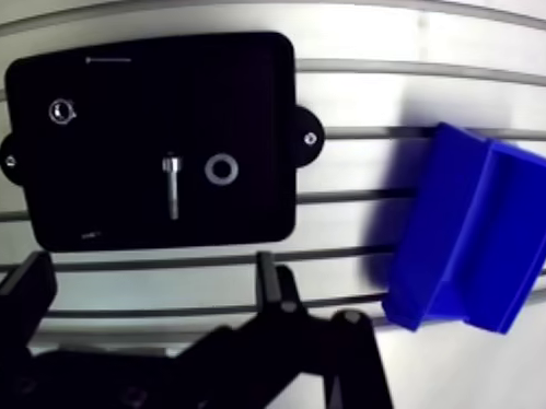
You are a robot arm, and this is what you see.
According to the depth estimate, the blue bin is 31.2 cm from the camera.
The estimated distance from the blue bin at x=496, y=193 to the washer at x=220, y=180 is 24.0 cm.
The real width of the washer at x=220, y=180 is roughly 2.3 cm.
